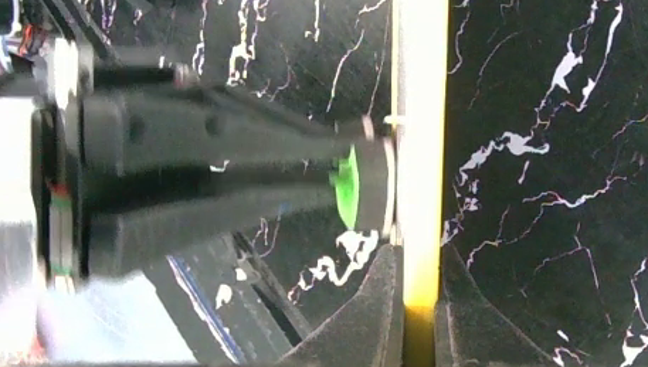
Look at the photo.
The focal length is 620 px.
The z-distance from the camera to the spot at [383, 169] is 25.7 cm.
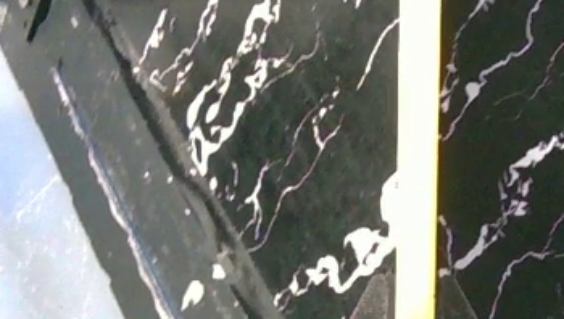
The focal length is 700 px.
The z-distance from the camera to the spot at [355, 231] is 34.7 cm.
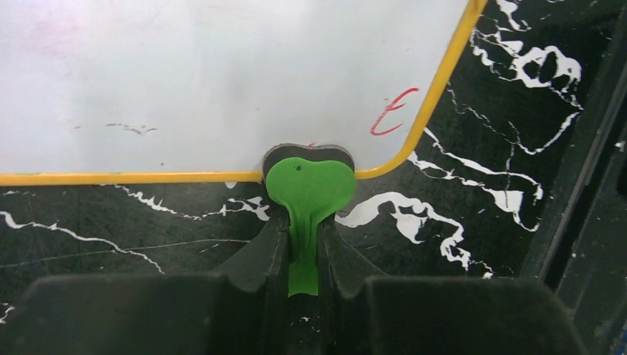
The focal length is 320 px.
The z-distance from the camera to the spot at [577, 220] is 19.7 cm.
